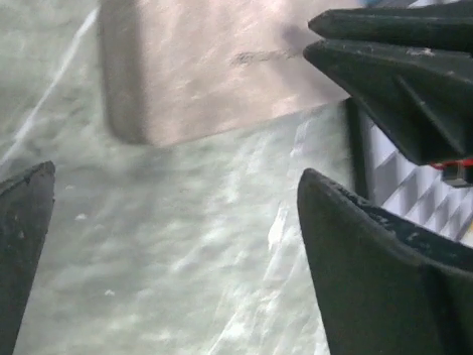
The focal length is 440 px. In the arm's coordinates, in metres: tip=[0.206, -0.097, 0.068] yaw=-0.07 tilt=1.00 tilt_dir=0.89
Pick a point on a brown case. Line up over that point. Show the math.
Brown case: at (219, 58)
Going straight down, the gripper lands at: (91, 148)
Offset right in the picture ≈ 0.042 m
Offset up in the picture ≈ 0.039 m
Picture right, in the arm's axes = (cos(yaw), sin(yaw)) = (cos(-0.07), sin(-0.07)) = (0.998, -0.070)
Picture up, in the arm's axes = (-sin(yaw), cos(yaw)) = (0.070, 0.998)
Move = offset right · picture right + offset up · picture up = 0.042 · (0.998, -0.070) + 0.039 · (0.070, 0.998) = (0.045, 0.036) m
Goal = tip + move = (0.206, -0.097) + (0.045, 0.036) = (0.251, -0.061) m
Distance to move = √(0.045² + 0.036²) = 0.058 m
Lined up before moving (within 0.02 m)? 0.058 ≥ 0.02, so no
